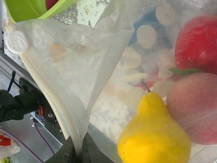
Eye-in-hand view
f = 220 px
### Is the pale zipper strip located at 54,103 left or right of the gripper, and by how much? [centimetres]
left: 1.6cm

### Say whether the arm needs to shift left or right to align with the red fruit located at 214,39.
right

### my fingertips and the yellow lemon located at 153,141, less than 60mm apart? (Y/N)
N

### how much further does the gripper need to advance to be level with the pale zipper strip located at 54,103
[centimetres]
1.0cm

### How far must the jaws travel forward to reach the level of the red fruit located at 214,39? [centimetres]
12.7cm

